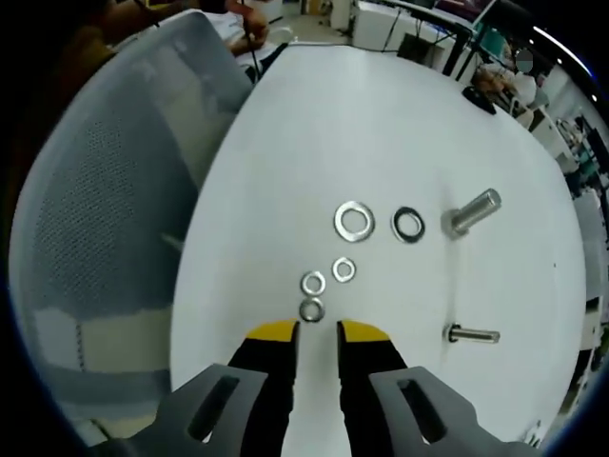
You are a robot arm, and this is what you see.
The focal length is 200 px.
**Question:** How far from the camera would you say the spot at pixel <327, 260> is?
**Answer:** From the lens, the spot at pixel <327, 260> is about 158 mm away.

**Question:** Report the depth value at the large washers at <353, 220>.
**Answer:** The large washers at <353, 220> lie at roughly 169 mm from the camera.

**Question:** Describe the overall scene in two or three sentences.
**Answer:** A gripper with yellow-marked black fingers reaches over a white table holding several metal washers and a couple of bolts. A translucent gray plastic bin sits along the left side. The background shows a cluttered workspace, with part of a person visible near the top left.

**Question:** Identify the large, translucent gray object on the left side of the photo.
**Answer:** It is a plastic bin.

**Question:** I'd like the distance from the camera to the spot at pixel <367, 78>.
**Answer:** The distance from the camera to the spot at pixel <367, 78> comes out to 254 mm.

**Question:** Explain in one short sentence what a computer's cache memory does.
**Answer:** Cache memory stores frequently used data close to the processor so it can be accessed quickly.

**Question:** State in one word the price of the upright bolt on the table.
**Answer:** Unknown

